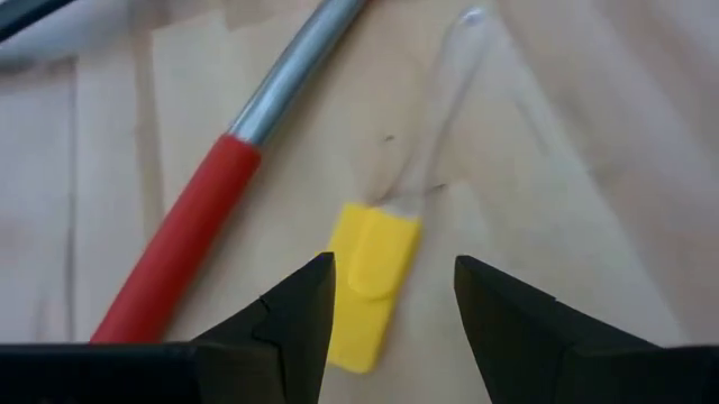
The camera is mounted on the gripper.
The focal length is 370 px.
1. If the steel shaft switched sides relative to the gripper, would it end up on the camera's right?
yes
2. From the camera's view, which side of the gripper, left or right, is the same side the steel shaft is on?
left
